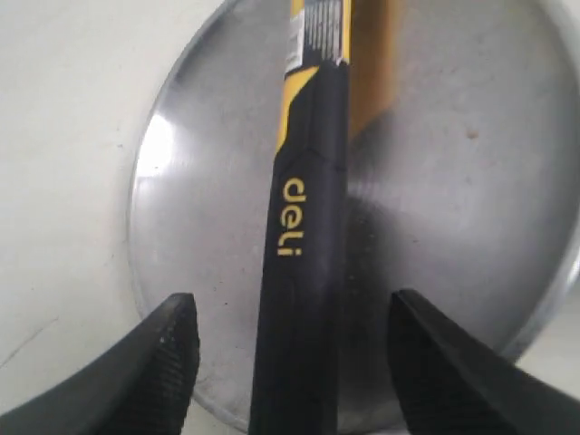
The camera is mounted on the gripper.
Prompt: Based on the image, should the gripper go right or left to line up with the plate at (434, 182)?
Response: right

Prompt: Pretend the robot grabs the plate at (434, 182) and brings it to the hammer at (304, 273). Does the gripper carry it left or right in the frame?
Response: left

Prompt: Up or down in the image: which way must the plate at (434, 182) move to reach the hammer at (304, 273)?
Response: down

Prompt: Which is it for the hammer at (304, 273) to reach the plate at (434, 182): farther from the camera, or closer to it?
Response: farther

